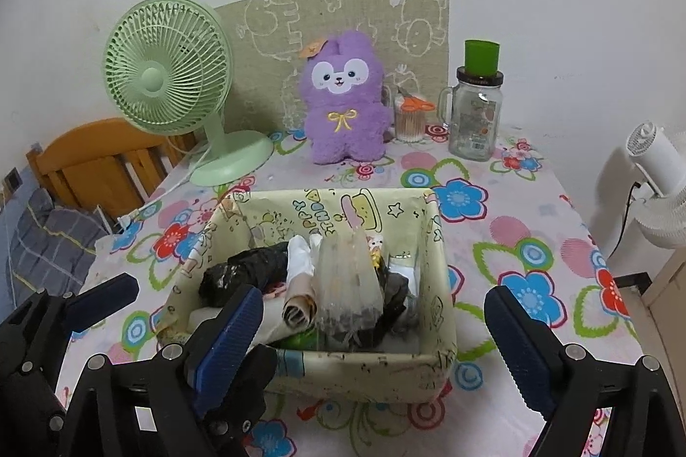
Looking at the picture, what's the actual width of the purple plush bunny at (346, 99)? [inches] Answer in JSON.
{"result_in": 4.8}
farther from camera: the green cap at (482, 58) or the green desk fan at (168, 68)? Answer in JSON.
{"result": "green cap"}
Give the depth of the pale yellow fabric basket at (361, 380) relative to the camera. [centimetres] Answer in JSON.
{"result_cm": 15.4}
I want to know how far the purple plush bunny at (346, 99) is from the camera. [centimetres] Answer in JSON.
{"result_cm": 43.5}
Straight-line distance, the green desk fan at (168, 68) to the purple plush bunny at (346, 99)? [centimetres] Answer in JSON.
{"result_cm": 26.6}
